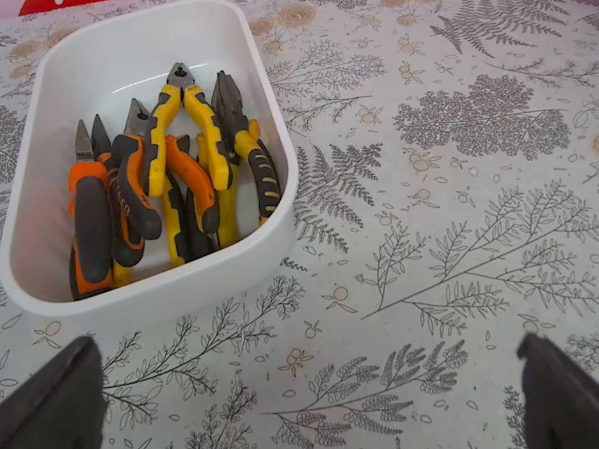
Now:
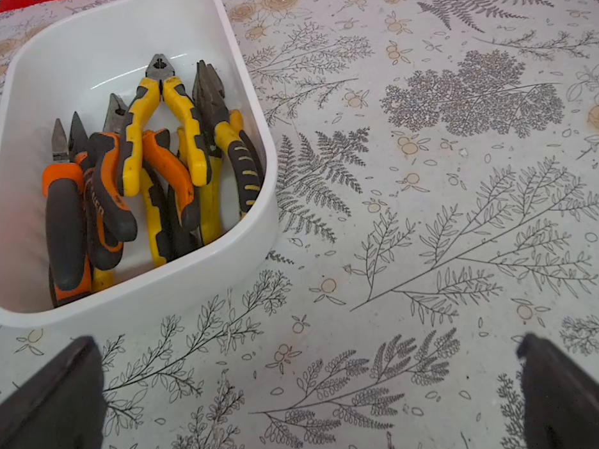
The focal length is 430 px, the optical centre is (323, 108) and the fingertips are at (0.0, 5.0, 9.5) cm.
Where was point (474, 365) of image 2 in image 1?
[481, 377]
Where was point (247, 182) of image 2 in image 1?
[267, 189]
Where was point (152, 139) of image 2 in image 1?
[174, 144]
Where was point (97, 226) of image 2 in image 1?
[121, 224]
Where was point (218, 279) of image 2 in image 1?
[234, 282]
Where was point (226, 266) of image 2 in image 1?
[242, 270]
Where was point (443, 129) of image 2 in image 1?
[453, 148]
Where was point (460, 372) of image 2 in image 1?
[467, 383]
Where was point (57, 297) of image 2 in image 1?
[79, 290]
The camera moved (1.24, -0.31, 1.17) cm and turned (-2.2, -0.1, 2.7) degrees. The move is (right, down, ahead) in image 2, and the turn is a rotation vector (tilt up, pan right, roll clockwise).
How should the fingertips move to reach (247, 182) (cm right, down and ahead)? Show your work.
In image 1: (267, 189)
Lens distortion: small
Without the rotation = (267, 189) rotated by (2.2, 0.1, -2.7) degrees = (272, 175)
Disparity in x = 272 - 247 = 25 px
Pixels from centre = 272 - 323 = -51 px
Depth = (focal length * move right - pixels from centre * move ahead) / disparity = (430 * 1.24 - (-51) * 1.17) / 25 = (533.2 - (-59.67)) / 25 = 592.87 / 25 = 23.7 cm
Right of the camera ≈ -4.2 cm
Down from the camera ≈ 3.8 cm
From the fingertips = (right, down, depth) - fingertips = (-4.2, 3.8, 23.7) - (0.0, 5.0, 9.5) = (-4.2, -1.2, 14.2) cm
Is that point where the fingertips would close? no
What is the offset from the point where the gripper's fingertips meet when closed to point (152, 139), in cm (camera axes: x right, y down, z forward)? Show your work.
In image 1: (174, 144)
Lens distortion: small
Without the rotation = (174, 144) rotated by (2.2, 0.1, -2.7) degrees = (177, 134)
Disparity in x = 177 - 152 = 25 px
Pixels from centre = 177 - 323 = -146 px
Depth = (focal length * move right - pixels from centre * move ahead) / disparity = (430 * 1.24 - (-146) * 1.17) / 25 = (533.2 - (-170.82)) / 25 = 704.02 / 25 = 28.2 cm
Right of the camera = (x - centre x) * depth / focal length = (152 - 323) * 28.2 / 430 = -11.2 cm
Down from the camera = (y - centre y) * depth / focal length = (139 - 108) * 28.2 / 430 = 2.0 cm
From the fingertips = (right, down, depth) - fingertips = (-11.2, 2.0, 28.2) - (0.0, 5.0, 9.5) = (-11.2, -3.0, 18.7) cm
Is that point where the fingertips would close? no
